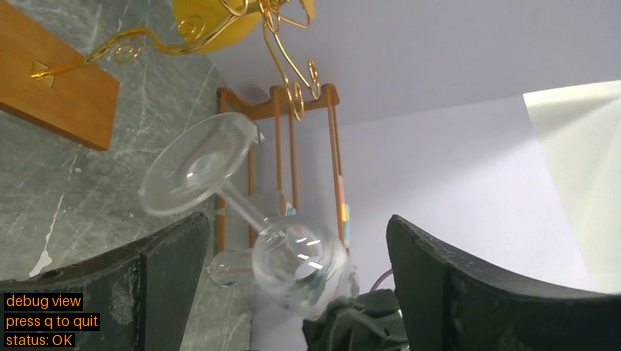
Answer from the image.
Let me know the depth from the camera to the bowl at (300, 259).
about 21.6 centimeters
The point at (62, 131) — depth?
about 40.4 centimeters
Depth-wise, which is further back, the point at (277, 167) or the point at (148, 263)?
the point at (277, 167)
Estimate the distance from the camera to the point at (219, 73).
about 88.1 centimeters
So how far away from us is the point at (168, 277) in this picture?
about 10.5 centimeters
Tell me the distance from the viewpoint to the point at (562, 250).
about 80.6 centimeters
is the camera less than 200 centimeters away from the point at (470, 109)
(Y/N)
Y
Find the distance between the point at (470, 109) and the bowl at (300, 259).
about 100.6 centimeters
